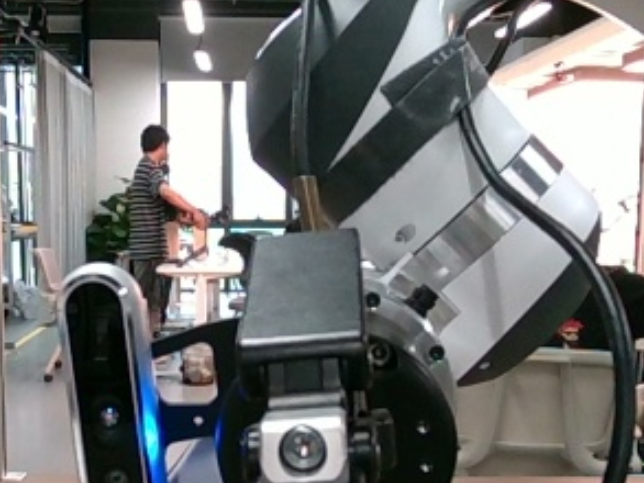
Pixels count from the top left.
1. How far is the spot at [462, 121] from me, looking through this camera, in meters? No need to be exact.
0.37 m or so.
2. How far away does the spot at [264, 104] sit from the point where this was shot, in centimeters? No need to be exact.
Roughly 40 cm.
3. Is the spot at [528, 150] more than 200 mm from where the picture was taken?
Yes.
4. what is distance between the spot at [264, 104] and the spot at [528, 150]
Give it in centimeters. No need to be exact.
About 12 cm apart.
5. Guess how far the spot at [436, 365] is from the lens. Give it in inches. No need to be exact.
It's 11 in away.
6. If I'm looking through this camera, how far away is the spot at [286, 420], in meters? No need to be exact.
It's roughly 0.15 m from the lens.
